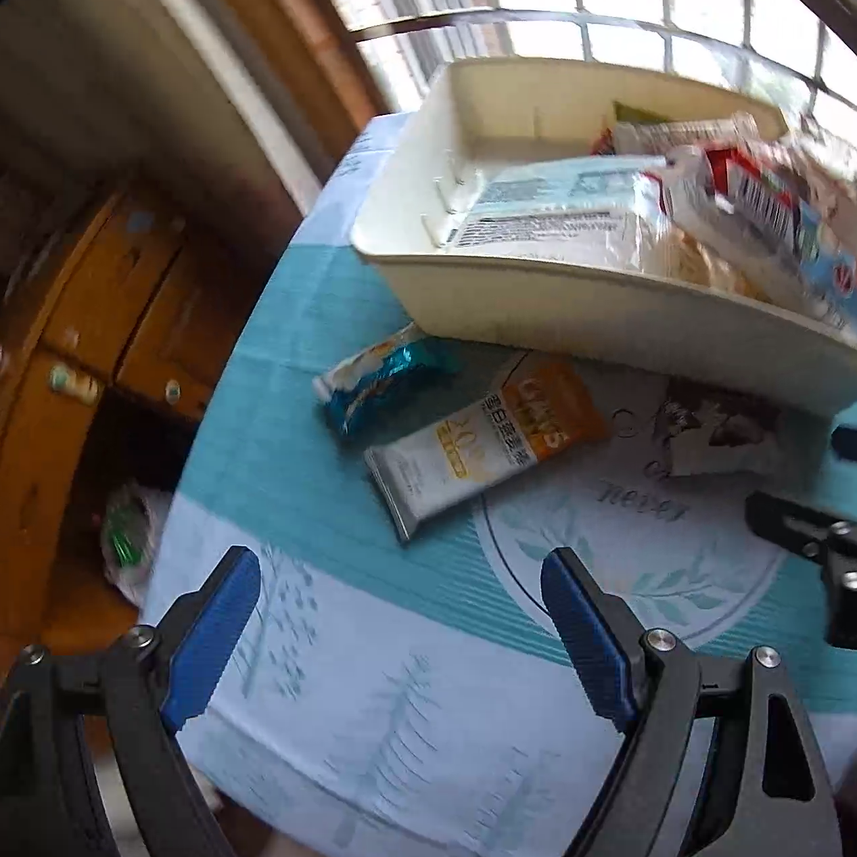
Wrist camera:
What is the length of the blue-wrapped snack at its widest or tallest, whichever is longer? (Unit: cm) Just the number.

7.9

How far is the white bin from where the picture was taken? (Unit: cm) Just the number.

26.6

